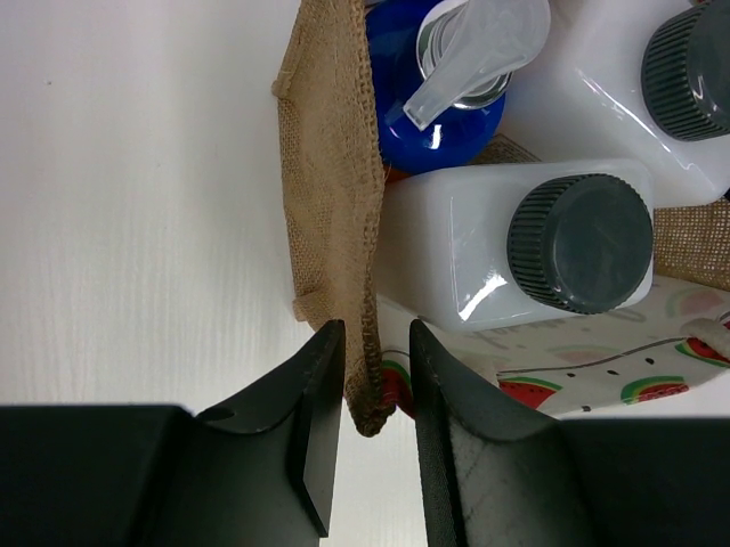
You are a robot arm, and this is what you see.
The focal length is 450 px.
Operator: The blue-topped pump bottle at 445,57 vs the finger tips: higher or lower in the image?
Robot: higher
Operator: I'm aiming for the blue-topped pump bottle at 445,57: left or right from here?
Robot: right
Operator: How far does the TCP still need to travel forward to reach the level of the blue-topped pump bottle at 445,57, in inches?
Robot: 0.8 inches
